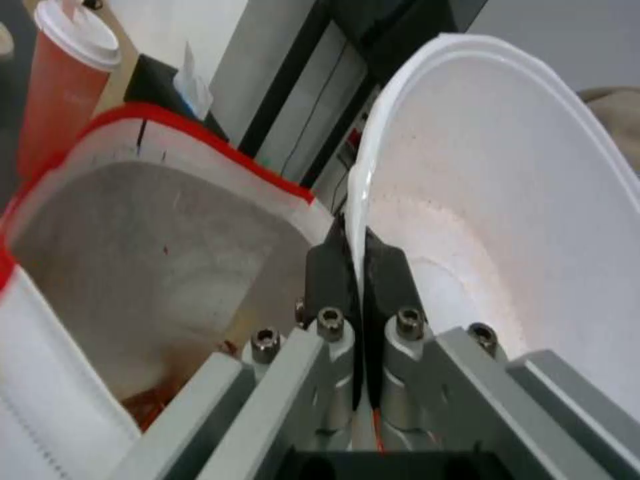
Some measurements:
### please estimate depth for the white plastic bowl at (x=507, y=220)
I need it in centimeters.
19.3 cm

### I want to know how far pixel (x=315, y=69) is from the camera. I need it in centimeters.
110.8 cm

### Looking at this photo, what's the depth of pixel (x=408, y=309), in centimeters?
8.4 cm

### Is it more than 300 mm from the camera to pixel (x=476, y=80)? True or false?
False

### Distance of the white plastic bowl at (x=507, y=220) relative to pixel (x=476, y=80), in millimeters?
72 mm

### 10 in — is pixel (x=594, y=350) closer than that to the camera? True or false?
True

